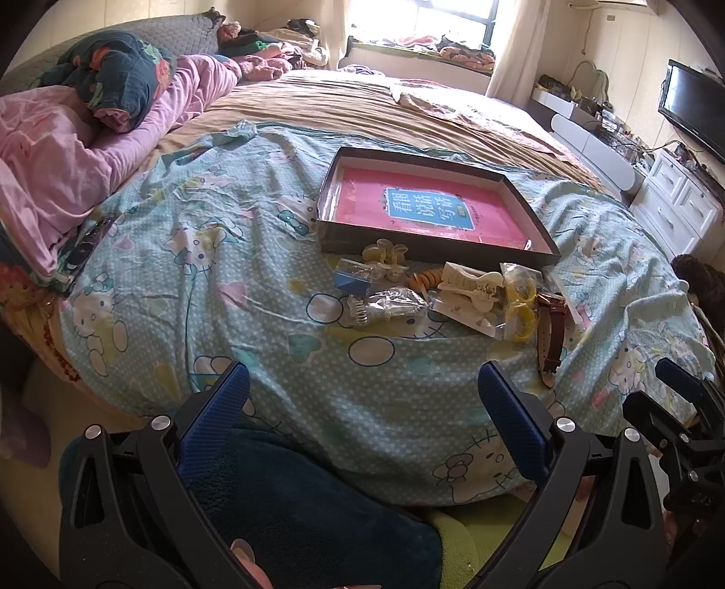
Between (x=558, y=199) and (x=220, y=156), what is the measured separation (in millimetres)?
705

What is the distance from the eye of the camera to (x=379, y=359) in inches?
8.75

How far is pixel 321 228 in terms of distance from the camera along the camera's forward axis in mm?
277

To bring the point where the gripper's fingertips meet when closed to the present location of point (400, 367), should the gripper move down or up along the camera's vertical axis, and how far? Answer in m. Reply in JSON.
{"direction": "down", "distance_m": 0.028}

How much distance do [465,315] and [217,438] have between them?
223 mm

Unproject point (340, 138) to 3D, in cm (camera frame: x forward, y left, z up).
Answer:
(53.9, 4.5, 32.4)

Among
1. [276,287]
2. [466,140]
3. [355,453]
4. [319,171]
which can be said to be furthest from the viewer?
[466,140]

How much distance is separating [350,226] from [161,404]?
0.258 m

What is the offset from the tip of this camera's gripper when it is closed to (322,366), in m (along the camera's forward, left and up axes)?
(0.086, 0.031, -0.026)

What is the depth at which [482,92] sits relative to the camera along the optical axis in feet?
7.000

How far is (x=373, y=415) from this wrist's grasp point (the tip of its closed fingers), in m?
0.100

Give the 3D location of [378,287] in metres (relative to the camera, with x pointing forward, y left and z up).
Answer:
(0.258, -0.015, 0.002)

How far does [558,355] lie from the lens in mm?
208

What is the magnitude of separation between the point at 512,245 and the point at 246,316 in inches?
13.54

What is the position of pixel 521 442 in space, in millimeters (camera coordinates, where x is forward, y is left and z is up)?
(70, -52, -50)

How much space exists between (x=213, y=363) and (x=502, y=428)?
8.73 inches

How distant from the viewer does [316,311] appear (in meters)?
0.245

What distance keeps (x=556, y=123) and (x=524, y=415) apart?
267.8 cm

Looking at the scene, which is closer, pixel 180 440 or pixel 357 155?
pixel 180 440

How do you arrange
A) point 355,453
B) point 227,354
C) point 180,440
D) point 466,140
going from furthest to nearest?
point 466,140 → point 227,354 → point 355,453 → point 180,440

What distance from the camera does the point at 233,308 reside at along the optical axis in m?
0.237

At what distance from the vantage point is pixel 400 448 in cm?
19.6

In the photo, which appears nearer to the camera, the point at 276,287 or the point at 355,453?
the point at 355,453

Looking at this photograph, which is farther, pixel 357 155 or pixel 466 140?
pixel 466 140

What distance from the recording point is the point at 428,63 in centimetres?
204.7

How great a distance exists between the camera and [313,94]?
861 millimetres

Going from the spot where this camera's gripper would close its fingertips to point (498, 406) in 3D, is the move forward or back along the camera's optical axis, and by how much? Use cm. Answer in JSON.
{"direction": "back", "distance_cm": 4.0}
